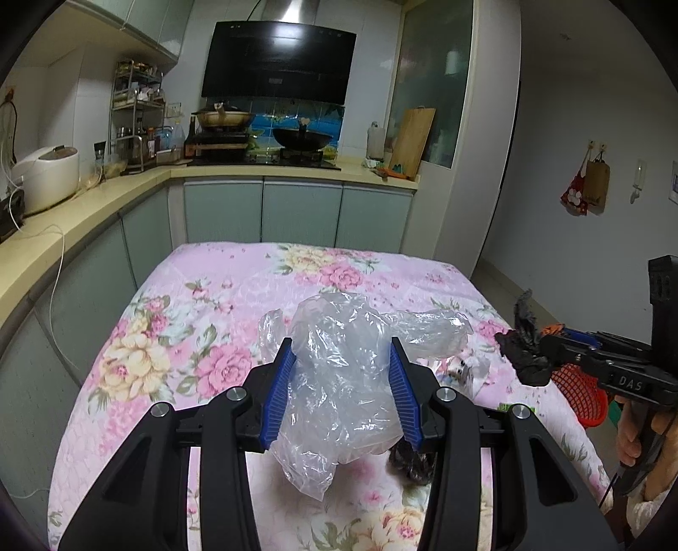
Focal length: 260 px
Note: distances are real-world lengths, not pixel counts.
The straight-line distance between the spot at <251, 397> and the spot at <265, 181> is 1.114 m.
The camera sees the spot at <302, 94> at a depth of 1.213 m.
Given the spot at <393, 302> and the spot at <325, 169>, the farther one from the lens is the spot at <325, 169>.
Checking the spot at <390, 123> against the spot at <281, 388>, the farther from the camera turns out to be the spot at <390, 123>.
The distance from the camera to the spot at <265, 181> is 1.043 m.
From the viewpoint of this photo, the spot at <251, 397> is 0.075 m away.
